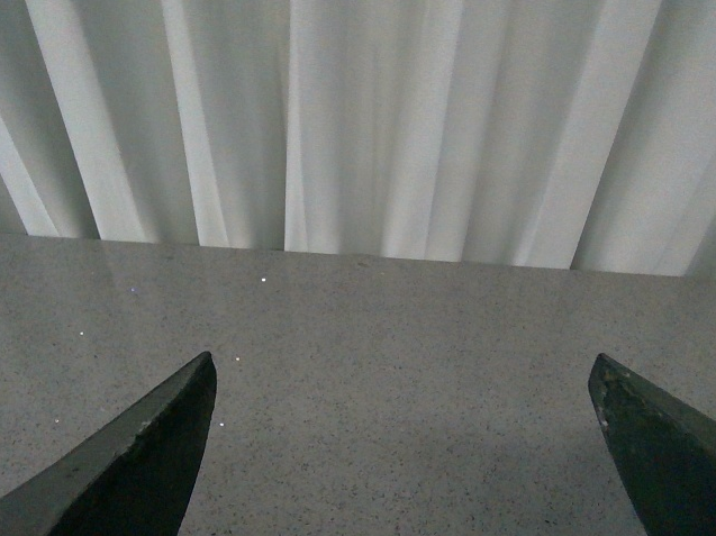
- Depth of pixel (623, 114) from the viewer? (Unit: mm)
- The depth is 566 millimeters.
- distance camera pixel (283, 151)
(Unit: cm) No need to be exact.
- That's 63 centimeters.
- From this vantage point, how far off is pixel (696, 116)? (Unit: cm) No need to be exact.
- Somewhere near 54 centimeters.
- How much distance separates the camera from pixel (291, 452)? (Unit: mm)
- Maybe 388 millimeters.
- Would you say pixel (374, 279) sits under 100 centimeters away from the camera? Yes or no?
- Yes
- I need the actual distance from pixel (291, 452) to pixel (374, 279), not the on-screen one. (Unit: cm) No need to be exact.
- My estimate is 30 centimeters.
